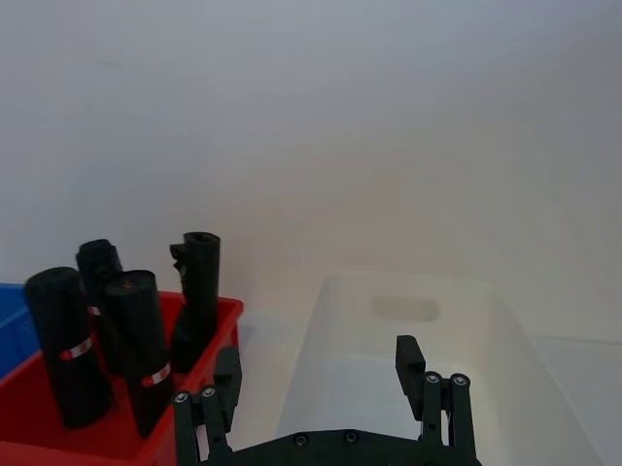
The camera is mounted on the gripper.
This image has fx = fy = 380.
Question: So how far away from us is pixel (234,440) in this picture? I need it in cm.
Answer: 37.6 cm, roughly.

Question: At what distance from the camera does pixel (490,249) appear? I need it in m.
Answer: Its depth is about 0.488 m.

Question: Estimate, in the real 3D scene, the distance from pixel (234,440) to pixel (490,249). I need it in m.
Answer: Approximately 0.374 m.

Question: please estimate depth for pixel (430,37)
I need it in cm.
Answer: Roughly 41.9 cm.

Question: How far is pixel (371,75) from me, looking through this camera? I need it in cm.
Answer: Somewhere near 44.5 cm.

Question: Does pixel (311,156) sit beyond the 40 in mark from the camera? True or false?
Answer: false

